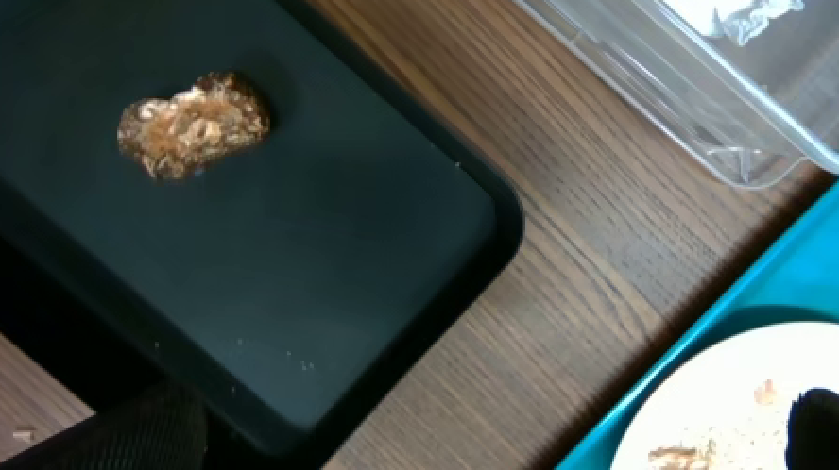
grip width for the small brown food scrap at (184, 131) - 32 mm
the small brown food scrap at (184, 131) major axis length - 66 mm
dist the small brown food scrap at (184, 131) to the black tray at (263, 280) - 78 mm
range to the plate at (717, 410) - 296 mm
